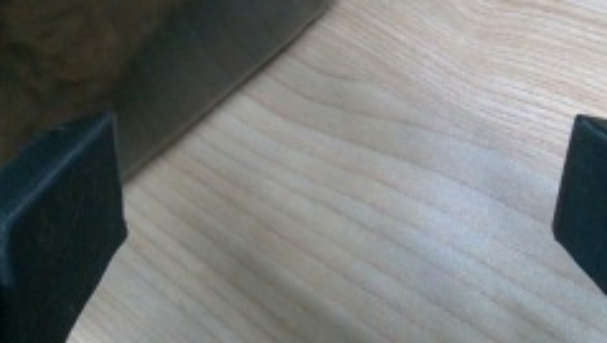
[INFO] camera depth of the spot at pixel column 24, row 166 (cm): 7.5
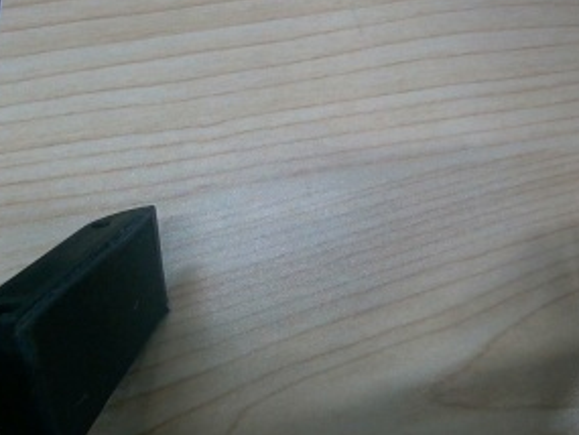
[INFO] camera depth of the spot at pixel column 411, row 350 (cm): 9.3
